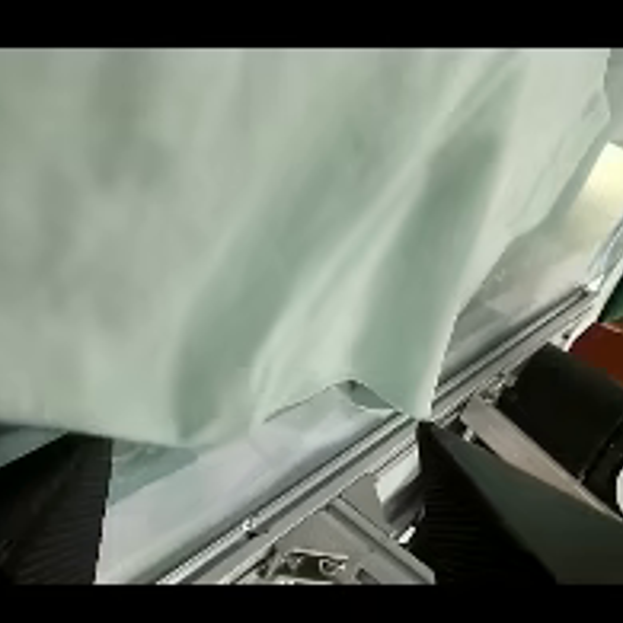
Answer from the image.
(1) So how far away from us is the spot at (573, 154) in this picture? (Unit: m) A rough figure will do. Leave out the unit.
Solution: 0.37
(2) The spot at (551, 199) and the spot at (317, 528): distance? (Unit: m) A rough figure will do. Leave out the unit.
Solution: 0.20
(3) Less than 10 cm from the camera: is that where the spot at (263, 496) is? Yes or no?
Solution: No
